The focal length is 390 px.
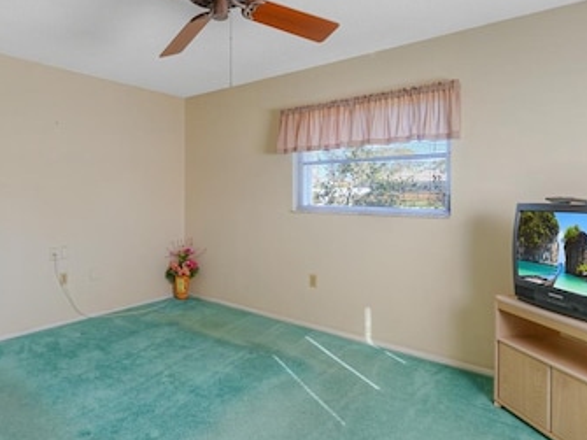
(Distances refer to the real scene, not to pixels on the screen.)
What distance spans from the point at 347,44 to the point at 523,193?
1.62 metres

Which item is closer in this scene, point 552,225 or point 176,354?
point 552,225

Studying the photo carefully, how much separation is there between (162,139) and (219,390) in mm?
2963

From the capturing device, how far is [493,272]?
3122 millimetres

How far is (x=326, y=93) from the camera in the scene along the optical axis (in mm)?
3692

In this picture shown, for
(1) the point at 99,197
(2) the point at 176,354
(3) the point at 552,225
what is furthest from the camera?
(1) the point at 99,197

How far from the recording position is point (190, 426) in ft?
6.90

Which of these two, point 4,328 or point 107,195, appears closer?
point 4,328

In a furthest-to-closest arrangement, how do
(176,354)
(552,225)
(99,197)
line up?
(99,197), (176,354), (552,225)

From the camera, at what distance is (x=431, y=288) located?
3336mm

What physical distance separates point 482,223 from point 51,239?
11.6 ft

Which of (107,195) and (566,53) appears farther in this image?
(107,195)

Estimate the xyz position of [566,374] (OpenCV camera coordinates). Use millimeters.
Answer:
(1250, 730, 2311)

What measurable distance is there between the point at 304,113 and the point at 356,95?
484 millimetres

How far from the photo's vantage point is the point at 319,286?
383 cm

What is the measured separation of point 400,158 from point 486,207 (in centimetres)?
72

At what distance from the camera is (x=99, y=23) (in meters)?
2.44

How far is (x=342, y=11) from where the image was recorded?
2617 millimetres

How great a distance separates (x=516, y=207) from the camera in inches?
113

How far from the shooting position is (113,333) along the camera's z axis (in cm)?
329

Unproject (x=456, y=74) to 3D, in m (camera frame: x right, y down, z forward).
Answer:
(1.11, -1.07, 3.15)

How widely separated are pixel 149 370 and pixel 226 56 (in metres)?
2.59

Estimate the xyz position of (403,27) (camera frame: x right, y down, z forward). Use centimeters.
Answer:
(72, -138, 297)
